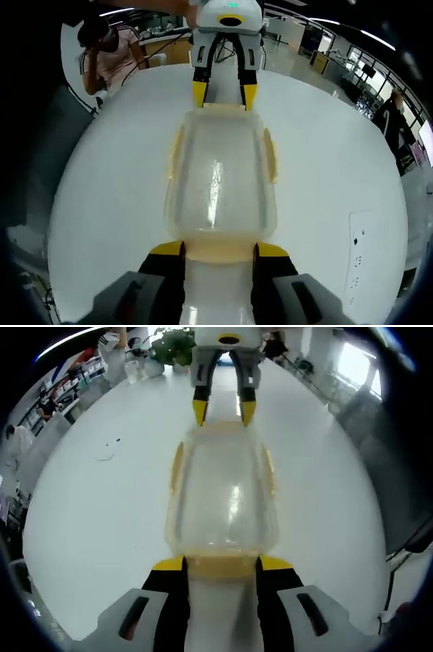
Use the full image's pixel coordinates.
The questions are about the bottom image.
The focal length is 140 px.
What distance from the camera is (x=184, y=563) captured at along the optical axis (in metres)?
0.095

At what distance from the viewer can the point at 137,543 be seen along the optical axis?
148 mm

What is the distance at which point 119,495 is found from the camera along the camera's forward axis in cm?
18.0

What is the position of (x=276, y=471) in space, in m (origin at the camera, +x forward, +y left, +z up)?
(0.199, -0.082, 0.027)

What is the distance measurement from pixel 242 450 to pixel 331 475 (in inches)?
6.56

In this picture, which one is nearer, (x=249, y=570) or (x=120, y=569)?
(x=249, y=570)

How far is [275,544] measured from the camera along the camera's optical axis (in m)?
0.149

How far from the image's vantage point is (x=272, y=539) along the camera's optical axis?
0.152 m

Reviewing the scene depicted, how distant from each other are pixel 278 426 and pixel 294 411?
0.382ft

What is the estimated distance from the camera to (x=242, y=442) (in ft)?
0.717

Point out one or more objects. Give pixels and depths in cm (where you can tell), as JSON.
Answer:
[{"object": "clear plastic container", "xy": [223, 496]}, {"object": "cup", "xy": [133, 372]}, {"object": "round white table", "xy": [102, 510], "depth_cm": 16.8}]

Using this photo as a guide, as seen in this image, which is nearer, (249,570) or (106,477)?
(249,570)

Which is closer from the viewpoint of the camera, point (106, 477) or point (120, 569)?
point (120, 569)

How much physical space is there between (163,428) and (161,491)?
0.489ft

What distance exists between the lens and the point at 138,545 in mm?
147

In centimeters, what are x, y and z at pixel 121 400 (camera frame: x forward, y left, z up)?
(39.2, 39.9, 36.1)

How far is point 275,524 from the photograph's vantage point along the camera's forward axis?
161mm

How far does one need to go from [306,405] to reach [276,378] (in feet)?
0.882
